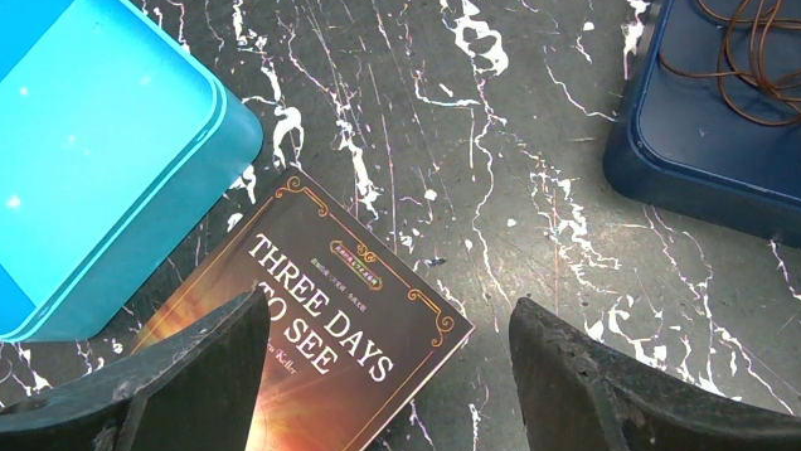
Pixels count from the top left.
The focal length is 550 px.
Input: which way does the dark blue tray seen at (687, 178) move in the image to get to the book, up or down?
Output: down
Input: To bring the book over to the light blue tray seen at (63, 140), does the robot need to move it down or up in the image?
Output: up
Input: Toward the book: must the light blue tray seen at (63, 140) shift left or right in the frame?
Output: right
Input: i need to know: does the light blue tray seen at (63, 140) go farther from the camera or closer to the camera when it's moved to the dark blue tray seen at (687, 178)?
Output: closer
Input: quick one: does the dark blue tray seen at (687, 178) move right or left to get to the book?
Output: left
